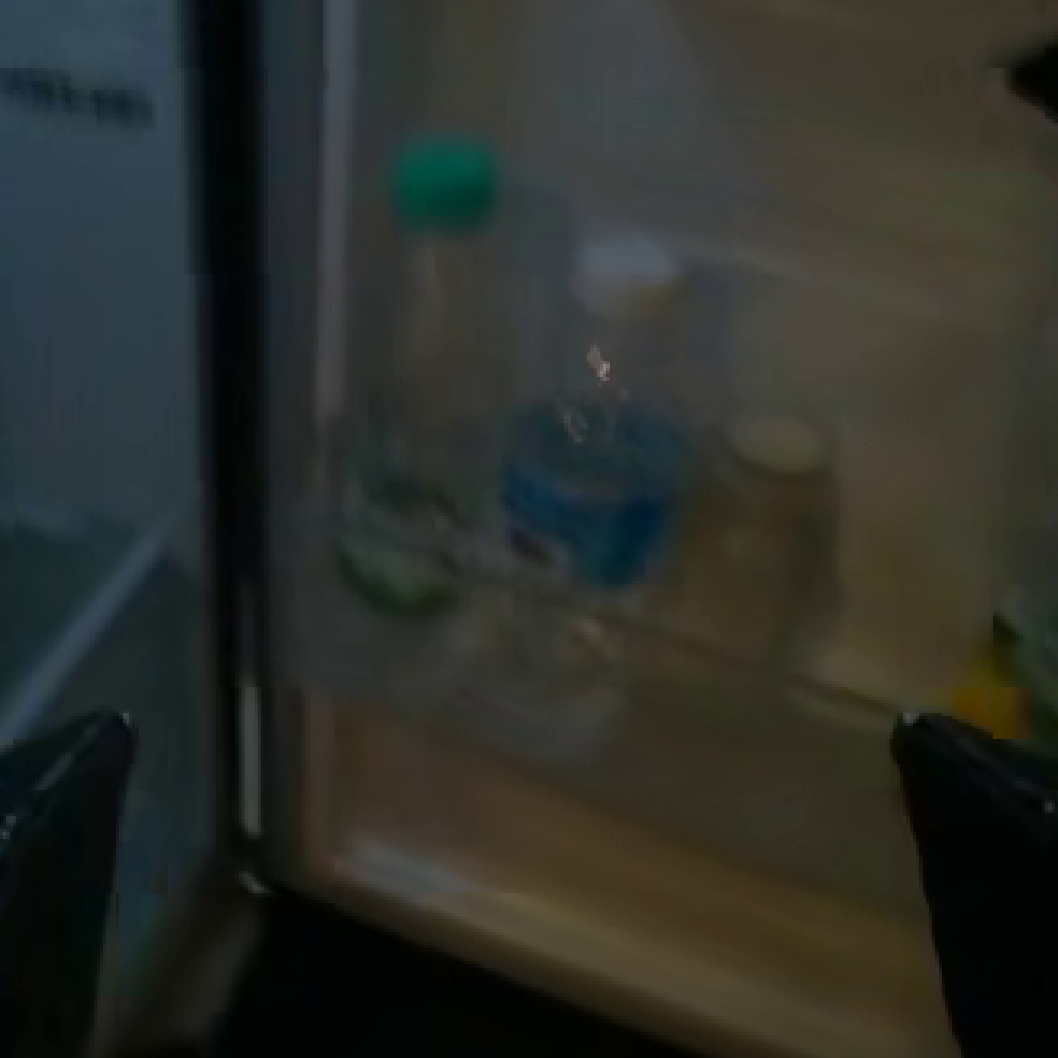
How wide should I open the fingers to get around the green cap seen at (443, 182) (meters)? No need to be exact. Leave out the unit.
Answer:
0.03
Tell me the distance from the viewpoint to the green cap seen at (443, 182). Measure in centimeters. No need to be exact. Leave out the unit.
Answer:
39
